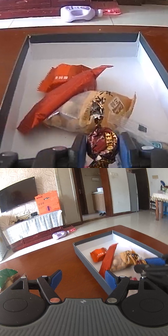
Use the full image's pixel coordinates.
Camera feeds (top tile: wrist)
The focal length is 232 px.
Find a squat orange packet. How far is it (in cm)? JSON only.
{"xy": [63, 76], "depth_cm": 26.9}
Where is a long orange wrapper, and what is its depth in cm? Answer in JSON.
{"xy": [63, 98], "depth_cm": 22.9}
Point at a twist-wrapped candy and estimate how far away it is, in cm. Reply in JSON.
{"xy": [102, 143], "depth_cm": 12.6}
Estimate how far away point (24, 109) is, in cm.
25.1
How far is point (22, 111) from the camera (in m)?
0.247
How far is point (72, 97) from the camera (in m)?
0.233
